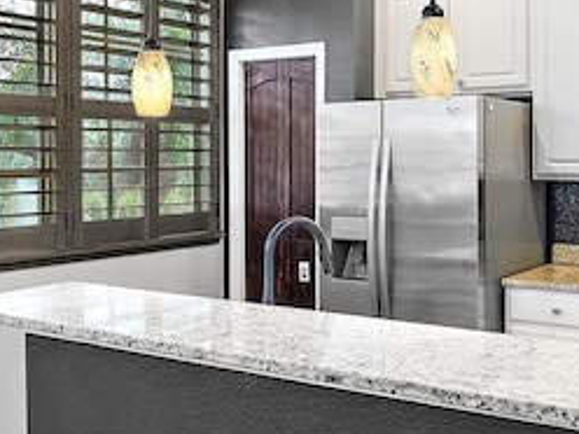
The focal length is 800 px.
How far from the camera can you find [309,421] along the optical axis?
1.89 meters

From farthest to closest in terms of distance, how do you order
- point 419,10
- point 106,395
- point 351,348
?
point 419,10 > point 106,395 > point 351,348

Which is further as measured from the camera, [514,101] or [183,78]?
[183,78]

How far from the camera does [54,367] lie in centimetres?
255

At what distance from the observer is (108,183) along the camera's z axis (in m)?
4.31

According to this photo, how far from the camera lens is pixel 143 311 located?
7.32 feet

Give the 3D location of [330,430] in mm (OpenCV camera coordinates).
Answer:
(100, 476, 1850)

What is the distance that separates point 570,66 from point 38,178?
2548mm

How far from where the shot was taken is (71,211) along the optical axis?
4146 millimetres

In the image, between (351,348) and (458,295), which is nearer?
(351,348)

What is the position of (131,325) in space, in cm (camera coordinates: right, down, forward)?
(-36, 26, 208)

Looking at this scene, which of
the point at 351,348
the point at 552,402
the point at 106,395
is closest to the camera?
the point at 552,402

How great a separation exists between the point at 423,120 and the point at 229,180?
158 centimetres

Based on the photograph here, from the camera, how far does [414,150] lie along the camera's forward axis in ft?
11.9

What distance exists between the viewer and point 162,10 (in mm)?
4513

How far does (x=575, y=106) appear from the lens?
3.59 metres

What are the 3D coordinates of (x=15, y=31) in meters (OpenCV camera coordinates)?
(-1.20, -0.85, 3.90)

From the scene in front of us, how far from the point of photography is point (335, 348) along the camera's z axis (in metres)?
1.74

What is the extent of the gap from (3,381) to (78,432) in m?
1.72

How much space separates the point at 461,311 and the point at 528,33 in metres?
1.39

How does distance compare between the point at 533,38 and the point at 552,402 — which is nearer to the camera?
the point at 552,402

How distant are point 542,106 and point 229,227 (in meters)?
2.03

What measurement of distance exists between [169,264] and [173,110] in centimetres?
84
